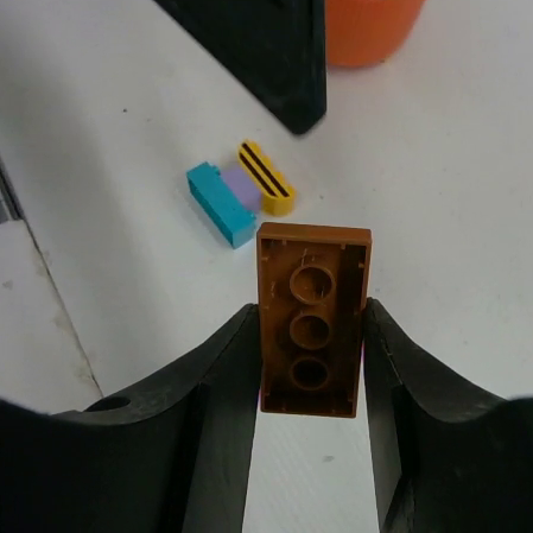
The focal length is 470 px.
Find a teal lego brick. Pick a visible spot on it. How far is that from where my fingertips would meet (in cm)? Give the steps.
Where the fingertips would meet: pixel (313, 312), depth ~ 14.9 cm
Teal lego brick: pixel (234, 219), depth ~ 35.0 cm
Forward = object depth - fingertip depth = 35.0 - 14.9 = 20.1 cm
Right of the fingertips ~ -6.6 cm
Down from the fingertips ~ -4.3 cm
Distance = sqrt(forward**2 + right**2 + down**2) = sqrt(20.1**2 + (-6.6)**2 + (-4.3)**2) = 21.6 cm
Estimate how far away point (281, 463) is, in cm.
32.4
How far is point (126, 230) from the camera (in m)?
0.365
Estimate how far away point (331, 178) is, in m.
0.413
